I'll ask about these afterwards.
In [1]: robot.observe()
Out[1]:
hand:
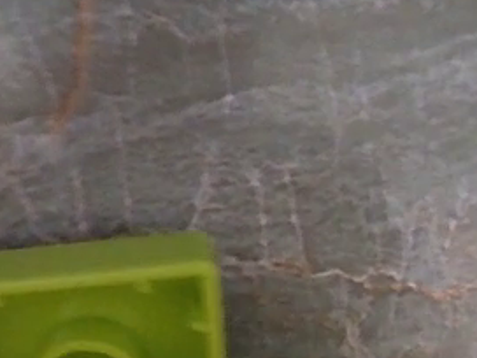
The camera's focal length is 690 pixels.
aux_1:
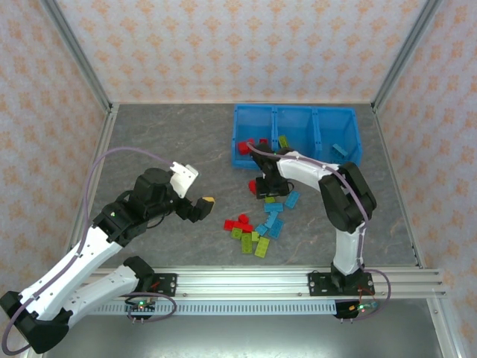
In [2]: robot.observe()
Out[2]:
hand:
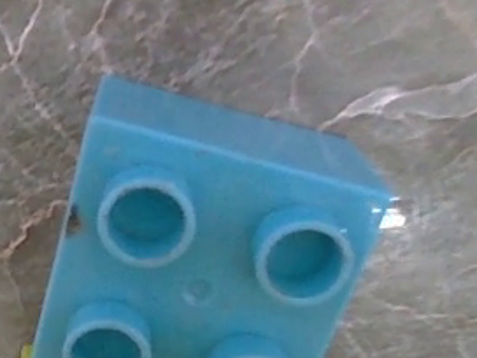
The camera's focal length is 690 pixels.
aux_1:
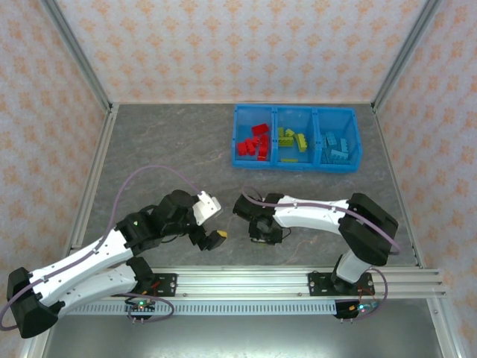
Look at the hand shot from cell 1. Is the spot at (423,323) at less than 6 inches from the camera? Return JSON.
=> {"answer": true}
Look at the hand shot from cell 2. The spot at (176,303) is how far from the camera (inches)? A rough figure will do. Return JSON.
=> {"answer_in": 3}
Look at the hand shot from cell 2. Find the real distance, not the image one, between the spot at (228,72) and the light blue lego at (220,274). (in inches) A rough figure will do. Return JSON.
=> {"answer_in": 1}
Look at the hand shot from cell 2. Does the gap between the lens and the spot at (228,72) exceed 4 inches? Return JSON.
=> {"answer": false}
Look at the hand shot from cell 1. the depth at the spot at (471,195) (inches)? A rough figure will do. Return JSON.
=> {"answer_in": 3}
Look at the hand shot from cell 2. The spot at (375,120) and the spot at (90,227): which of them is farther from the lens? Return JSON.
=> {"answer": "spot at (375,120)"}
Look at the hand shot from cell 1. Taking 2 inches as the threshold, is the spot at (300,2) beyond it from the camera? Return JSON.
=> {"answer": true}
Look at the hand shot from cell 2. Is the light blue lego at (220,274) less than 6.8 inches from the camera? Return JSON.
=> {"answer": true}
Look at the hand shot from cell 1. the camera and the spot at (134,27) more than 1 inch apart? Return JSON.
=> {"answer": true}
